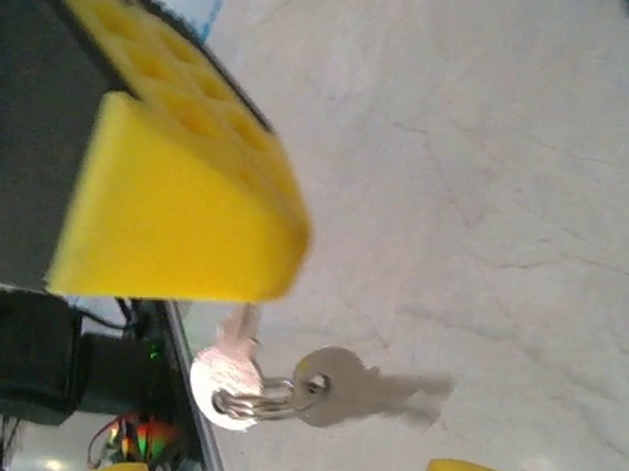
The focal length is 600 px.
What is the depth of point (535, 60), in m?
0.239
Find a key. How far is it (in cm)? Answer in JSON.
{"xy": [224, 368], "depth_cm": 11.4}
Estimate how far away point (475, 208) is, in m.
0.249
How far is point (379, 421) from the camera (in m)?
0.269
